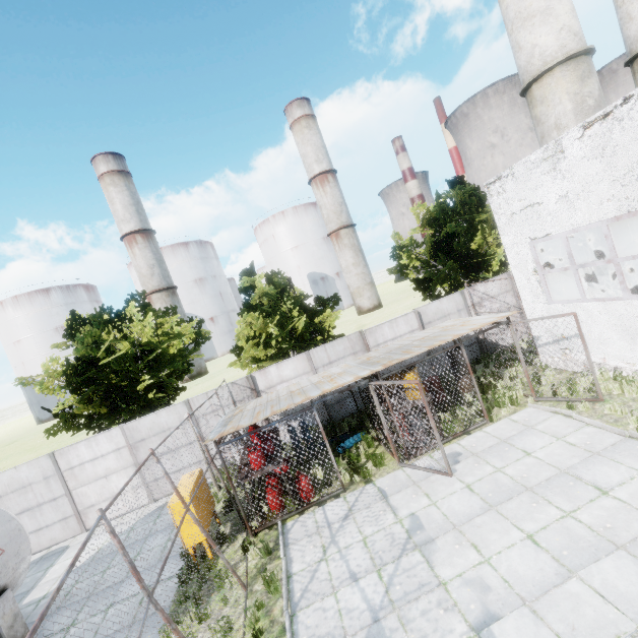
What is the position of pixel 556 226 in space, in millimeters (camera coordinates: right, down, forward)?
(7984, -3126, 10911)

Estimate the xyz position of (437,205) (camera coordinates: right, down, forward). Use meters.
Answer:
(7.10, -6.79, 19.48)

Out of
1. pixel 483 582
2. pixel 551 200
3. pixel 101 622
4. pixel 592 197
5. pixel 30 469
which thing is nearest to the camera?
pixel 483 582

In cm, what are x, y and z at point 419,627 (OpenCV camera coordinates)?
(173, 534, 562)

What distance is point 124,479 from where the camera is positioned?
14.2 meters

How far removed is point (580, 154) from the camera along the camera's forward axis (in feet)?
30.9

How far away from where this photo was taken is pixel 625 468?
7.22 meters

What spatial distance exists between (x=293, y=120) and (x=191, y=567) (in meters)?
68.5

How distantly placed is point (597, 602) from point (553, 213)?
1046 cm

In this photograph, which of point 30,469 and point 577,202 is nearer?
point 577,202

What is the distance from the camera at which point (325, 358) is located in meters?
15.7

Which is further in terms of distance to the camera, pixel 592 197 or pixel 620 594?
pixel 592 197

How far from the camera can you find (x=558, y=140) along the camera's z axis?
987 cm

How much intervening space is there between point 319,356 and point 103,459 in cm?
1043

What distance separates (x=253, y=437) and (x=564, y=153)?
550 inches

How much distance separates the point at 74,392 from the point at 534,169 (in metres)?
21.2

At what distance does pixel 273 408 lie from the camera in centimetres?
1007

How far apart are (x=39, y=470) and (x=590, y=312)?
72.3ft

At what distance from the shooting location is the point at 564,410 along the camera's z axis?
9.85 metres

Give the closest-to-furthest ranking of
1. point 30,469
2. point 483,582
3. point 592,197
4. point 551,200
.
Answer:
point 483,582, point 592,197, point 551,200, point 30,469

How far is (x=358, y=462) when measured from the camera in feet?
37.6

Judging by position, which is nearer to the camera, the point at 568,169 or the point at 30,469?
the point at 568,169

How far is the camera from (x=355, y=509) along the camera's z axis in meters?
9.17
